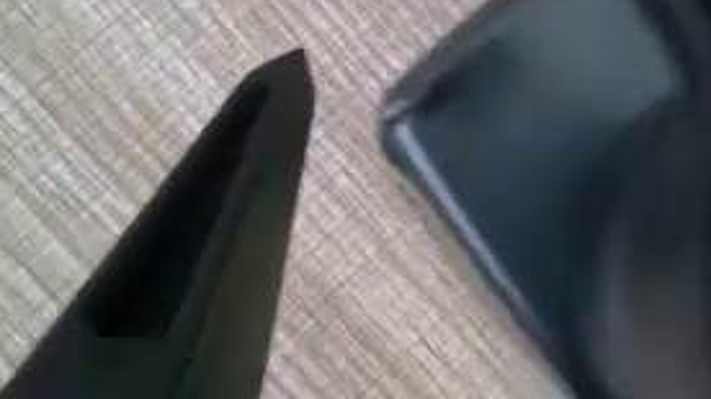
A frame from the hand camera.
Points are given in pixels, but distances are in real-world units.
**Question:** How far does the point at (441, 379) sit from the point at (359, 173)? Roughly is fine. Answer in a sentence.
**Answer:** The direct distance between the point at (359, 173) and the point at (441, 379) works out to 4 cm.

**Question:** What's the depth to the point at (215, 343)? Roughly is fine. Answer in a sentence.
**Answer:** From the viewpoint of this photo, the point at (215, 343) is 10 cm away.

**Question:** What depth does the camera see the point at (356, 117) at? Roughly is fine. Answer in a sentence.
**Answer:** The point at (356, 117) lies at roughly 17 cm from the camera.

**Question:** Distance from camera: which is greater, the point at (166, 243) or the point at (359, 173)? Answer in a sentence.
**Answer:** Between the point at (359, 173) and the point at (166, 243), the one that lies farther from the camera is the point at (359, 173).

